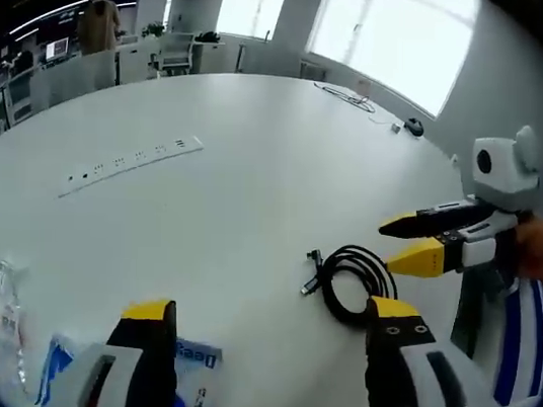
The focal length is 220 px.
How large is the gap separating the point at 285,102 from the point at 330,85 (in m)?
0.93

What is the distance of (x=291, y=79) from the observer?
111.6 cm

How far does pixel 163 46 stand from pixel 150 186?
3.04 meters

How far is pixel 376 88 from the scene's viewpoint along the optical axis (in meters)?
1.77

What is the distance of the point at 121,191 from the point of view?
0.26 m

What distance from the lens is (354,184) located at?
1.413 feet

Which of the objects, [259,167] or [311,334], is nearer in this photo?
[311,334]

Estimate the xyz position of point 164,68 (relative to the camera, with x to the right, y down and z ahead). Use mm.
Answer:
(-1469, -1875, 2241)

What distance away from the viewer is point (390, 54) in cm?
153.3

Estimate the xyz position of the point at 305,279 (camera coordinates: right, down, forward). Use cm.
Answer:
(4.2, 9.3, 24.7)

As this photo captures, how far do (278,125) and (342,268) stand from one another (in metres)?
0.41

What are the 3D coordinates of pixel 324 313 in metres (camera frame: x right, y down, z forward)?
(0.062, 0.127, 0.219)

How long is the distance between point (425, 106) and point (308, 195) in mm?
2048

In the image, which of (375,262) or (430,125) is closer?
(375,262)

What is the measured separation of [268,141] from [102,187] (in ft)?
1.15

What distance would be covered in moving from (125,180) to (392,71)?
7.782 feet

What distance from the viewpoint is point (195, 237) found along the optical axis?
0.821 ft

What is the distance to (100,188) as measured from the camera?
0.26m

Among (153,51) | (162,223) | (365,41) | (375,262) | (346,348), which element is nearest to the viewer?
(346,348)

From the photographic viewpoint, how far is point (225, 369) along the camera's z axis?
0.503 ft

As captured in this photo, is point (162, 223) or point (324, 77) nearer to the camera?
point (162, 223)

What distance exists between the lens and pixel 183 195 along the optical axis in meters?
0.29

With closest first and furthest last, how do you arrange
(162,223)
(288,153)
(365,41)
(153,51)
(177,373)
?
(177,373) < (162,223) < (288,153) < (365,41) < (153,51)
